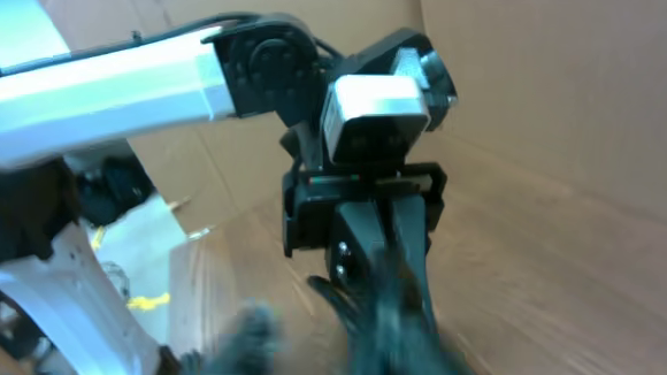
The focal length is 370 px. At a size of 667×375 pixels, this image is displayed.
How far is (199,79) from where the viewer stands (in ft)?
0.796

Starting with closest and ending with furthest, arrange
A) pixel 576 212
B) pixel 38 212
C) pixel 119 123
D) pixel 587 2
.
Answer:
pixel 119 123, pixel 38 212, pixel 587 2, pixel 576 212

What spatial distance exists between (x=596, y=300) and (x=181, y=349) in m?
0.664

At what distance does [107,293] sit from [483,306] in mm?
480

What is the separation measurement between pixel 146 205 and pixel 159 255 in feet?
3.519

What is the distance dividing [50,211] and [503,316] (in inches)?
21.33

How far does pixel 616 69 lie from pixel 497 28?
247mm

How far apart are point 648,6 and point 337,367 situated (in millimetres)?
642

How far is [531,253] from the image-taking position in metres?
0.596

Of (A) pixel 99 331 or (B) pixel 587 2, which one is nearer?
(A) pixel 99 331

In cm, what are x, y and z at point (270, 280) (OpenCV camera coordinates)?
(-12.4, 18.4, 74.5)

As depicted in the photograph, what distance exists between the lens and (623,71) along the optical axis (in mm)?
531

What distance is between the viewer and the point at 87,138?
0.258 m

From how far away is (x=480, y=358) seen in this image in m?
0.479

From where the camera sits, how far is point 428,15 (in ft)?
2.967

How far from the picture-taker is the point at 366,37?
3.185ft

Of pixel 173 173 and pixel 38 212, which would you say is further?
pixel 173 173

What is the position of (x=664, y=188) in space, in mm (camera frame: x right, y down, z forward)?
(501, 1, 545)

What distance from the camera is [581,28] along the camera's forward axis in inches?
22.20

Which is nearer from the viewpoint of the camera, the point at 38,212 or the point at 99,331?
the point at 38,212

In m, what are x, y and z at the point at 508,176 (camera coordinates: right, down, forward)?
(0.377, -0.023, 0.789)

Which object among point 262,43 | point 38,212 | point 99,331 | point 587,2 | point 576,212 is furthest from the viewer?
point 576,212

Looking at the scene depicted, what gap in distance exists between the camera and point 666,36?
466 mm
